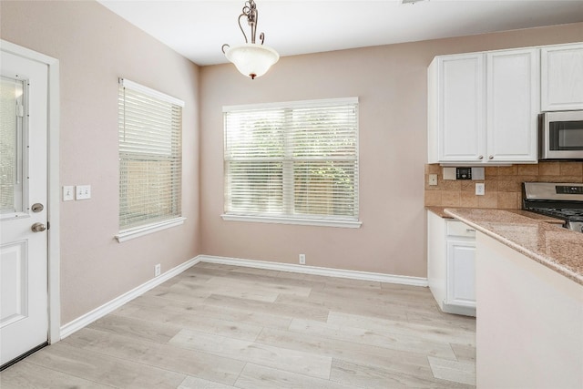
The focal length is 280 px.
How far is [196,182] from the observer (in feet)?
12.7

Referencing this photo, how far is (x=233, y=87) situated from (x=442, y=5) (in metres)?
2.48

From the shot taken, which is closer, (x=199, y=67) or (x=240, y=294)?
(x=240, y=294)

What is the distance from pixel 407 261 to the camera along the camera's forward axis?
3252 millimetres

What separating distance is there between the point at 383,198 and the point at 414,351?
168cm

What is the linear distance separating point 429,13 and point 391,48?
2.06 ft

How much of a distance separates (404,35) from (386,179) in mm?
1563

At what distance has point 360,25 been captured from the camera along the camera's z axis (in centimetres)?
283

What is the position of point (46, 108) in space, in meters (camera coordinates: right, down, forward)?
(-1.78, -0.62, 2.02)

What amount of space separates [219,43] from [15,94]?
77.9 inches

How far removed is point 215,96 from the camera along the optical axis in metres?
3.82

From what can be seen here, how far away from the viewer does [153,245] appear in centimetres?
314

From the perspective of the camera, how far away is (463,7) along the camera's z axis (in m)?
2.49

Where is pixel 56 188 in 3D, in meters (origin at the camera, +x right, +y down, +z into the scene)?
(-1.77, -0.05, 2.10)

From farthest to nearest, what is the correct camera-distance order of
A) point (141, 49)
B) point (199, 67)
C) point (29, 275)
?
point (199, 67)
point (141, 49)
point (29, 275)

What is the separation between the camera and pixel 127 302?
9.07 ft

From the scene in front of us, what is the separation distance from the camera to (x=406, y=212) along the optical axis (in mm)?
3221

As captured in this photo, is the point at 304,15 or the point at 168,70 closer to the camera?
the point at 304,15

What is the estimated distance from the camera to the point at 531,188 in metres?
2.81

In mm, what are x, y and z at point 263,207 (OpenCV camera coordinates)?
(-371, 170, 3723)

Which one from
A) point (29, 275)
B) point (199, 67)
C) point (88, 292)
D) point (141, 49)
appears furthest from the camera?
point (199, 67)

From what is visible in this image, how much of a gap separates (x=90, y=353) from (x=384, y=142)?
10.9ft

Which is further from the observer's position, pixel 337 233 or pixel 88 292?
pixel 337 233
